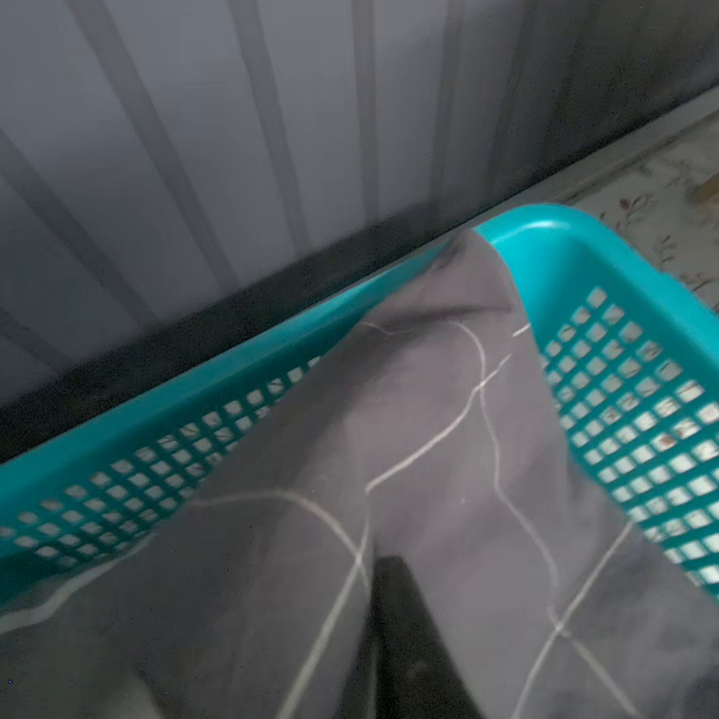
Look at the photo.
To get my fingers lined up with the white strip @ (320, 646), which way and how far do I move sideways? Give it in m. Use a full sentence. For the fingers to line up with the white strip @ (320, 646), the hand should shift 0.004 m to the left.
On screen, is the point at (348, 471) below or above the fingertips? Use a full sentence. The point at (348, 471) appears above the fingertips in the picture.
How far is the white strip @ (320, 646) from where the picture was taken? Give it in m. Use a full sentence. Along the camera's viewing axis, the white strip @ (320, 646) is 0.072 m out.
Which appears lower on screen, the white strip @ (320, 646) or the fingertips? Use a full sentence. In the image, the white strip @ (320, 646) appears lower than the fingertips.
